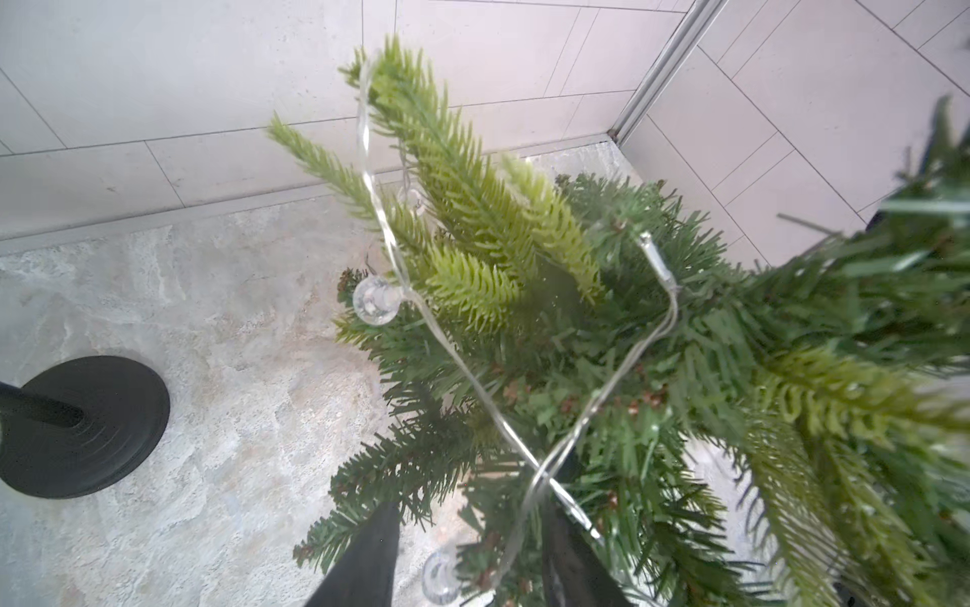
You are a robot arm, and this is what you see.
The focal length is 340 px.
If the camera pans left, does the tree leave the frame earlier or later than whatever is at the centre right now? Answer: earlier
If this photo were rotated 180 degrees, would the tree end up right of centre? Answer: no
